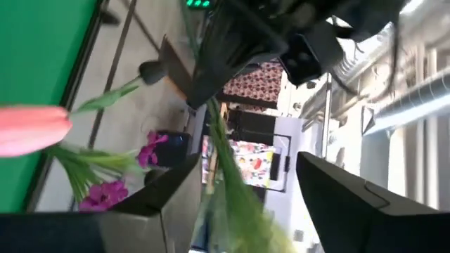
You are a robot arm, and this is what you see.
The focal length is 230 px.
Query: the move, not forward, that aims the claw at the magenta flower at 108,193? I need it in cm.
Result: 16.9 to the left; 14.3 down
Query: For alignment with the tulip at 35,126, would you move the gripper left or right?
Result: left
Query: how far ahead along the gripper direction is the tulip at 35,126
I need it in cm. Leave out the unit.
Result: 3.5
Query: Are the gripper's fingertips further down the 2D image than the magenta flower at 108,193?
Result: no
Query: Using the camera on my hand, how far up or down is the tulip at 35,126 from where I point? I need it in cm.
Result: 0.6 up
